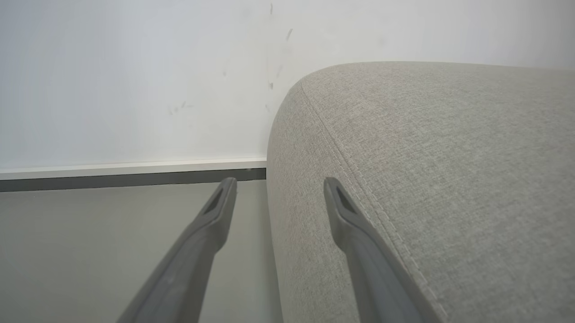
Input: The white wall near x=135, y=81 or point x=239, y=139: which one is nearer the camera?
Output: Measured from the camera, the closer of the white wall near x=135, y=81 and point x=239, y=139 is the white wall near x=135, y=81.
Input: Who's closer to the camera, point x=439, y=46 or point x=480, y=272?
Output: From the camera's viewpoint, the closer of point x=439, y=46 and point x=480, y=272 is point x=480, y=272.
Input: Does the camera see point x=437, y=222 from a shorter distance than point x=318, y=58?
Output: yes
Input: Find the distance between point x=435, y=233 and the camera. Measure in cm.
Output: Point x=435, y=233 lies at roughly 9.7 centimetres from the camera.
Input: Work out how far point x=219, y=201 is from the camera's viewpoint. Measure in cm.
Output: The distance from the camera to point x=219, y=201 is 9.3 centimetres.
